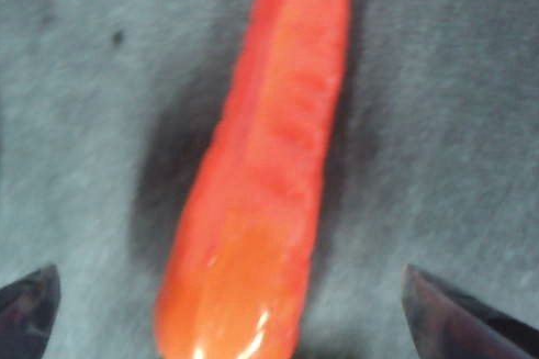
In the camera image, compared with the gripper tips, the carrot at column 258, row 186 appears higher.
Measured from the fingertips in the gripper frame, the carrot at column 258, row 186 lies 7mm right, 24mm up and 6mm forward.
